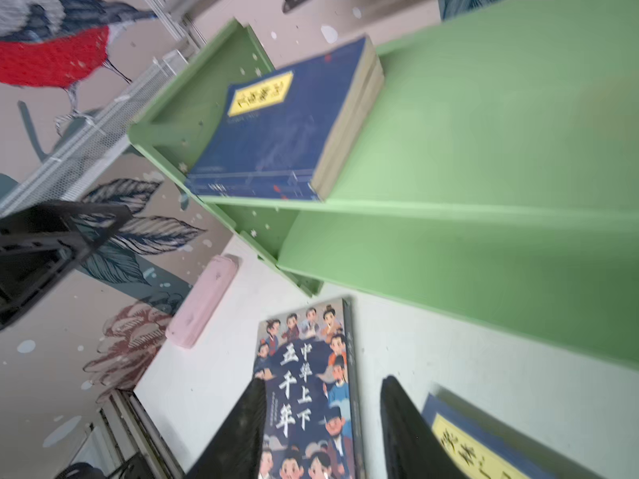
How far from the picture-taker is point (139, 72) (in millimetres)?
604

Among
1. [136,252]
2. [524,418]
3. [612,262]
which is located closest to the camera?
[612,262]

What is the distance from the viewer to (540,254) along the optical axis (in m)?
0.24

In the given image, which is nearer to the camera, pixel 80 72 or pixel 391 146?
pixel 391 146

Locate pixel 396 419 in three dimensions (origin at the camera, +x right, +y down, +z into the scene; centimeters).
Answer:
(2.1, 4.6, 7.5)

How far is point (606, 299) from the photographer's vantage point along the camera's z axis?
0.658 feet

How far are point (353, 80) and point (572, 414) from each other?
0.36 m

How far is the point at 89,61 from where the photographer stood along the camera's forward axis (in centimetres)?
54.2

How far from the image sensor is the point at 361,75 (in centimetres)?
20.2

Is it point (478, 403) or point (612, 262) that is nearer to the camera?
point (612, 262)

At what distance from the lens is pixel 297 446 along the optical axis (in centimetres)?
35.2

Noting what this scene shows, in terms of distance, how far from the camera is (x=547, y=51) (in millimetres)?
157

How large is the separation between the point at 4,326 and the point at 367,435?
14.50 inches

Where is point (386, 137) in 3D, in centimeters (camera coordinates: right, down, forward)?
(4.8, -6.8, 19.0)

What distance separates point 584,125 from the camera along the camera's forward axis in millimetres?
122

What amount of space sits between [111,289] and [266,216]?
1.570 ft

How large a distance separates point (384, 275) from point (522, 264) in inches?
5.08

